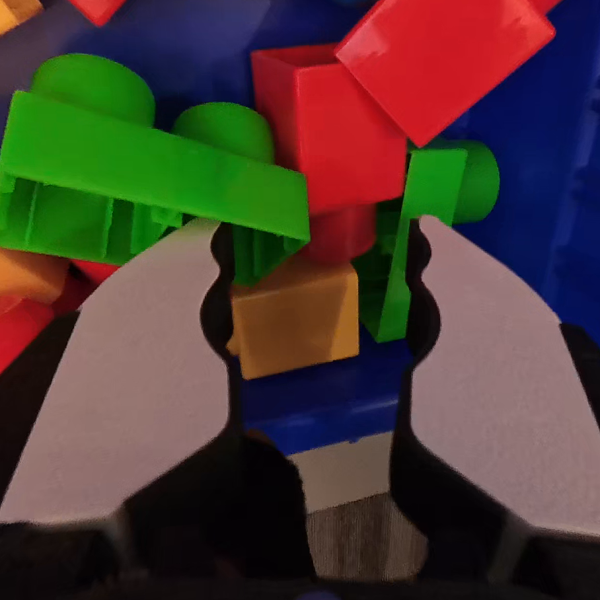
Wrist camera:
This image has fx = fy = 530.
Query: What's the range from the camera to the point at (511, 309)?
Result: 9.4 cm
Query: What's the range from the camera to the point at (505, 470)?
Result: 6.9 cm
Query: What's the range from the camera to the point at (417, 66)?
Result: 11.5 cm
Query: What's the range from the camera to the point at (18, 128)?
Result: 9.9 cm
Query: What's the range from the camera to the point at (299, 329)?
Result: 16.1 cm
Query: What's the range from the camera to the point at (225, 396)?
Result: 7.9 cm
